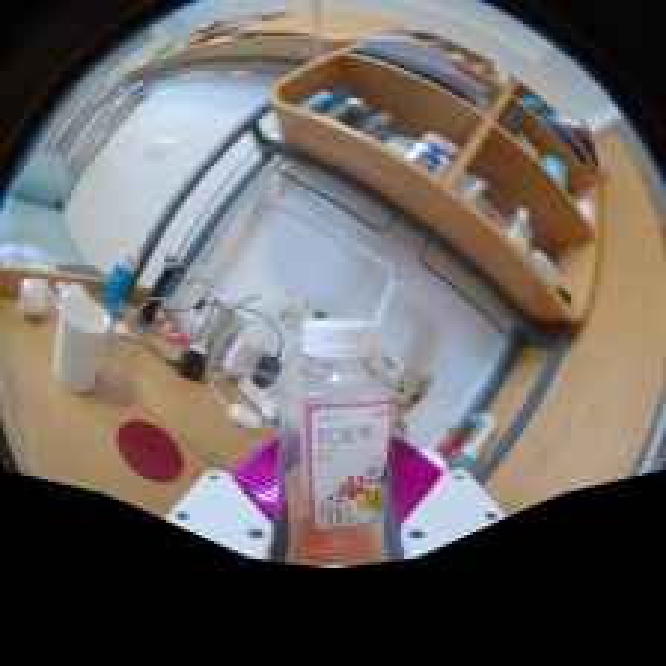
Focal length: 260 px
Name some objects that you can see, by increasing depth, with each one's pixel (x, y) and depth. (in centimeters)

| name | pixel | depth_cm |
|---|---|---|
| dark red round coaster | [147, 450] | 20.5 |
| blue bottle | [126, 263] | 32.9 |
| white charging cable | [132, 313] | 39.3 |
| white computer mouse | [242, 414] | 39.8 |
| black power adapter | [191, 364] | 40.0 |
| white power strip | [260, 399] | 48.4 |
| black power adapter | [269, 367] | 51.1 |

